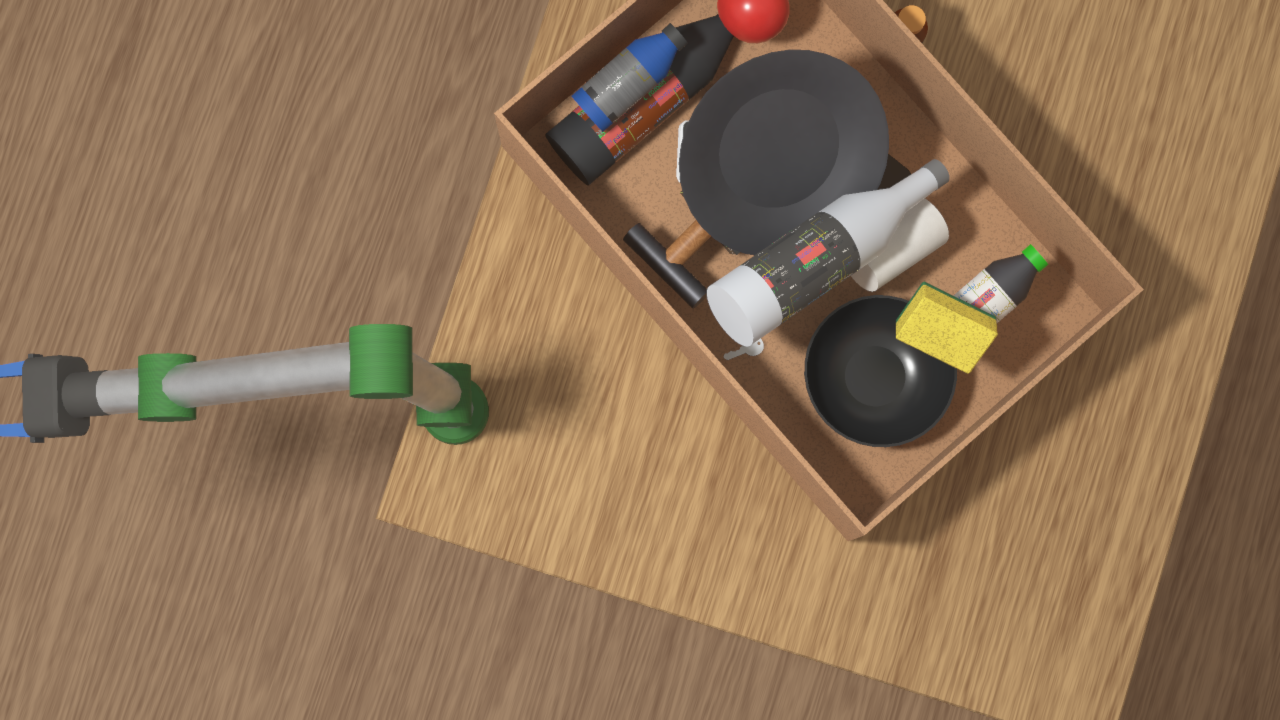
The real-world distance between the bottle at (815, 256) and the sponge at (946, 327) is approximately 0.16 m.
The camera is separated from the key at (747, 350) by 2.55 m.
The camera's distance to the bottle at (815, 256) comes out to 2.35 m.
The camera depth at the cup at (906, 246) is 2.46 m.
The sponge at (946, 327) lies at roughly 2.39 m from the camera.
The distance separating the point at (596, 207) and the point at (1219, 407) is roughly 1.28 m.
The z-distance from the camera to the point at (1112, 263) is 2.40 m.
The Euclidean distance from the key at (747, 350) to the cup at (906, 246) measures 0.22 m.
